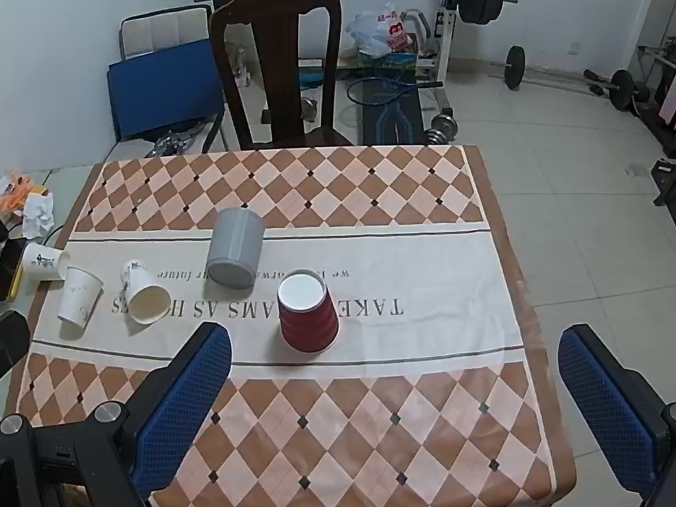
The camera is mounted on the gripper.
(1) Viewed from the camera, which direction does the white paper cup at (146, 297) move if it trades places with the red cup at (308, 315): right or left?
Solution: Right.
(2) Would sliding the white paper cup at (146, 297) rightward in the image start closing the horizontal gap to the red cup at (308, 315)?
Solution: Yes.
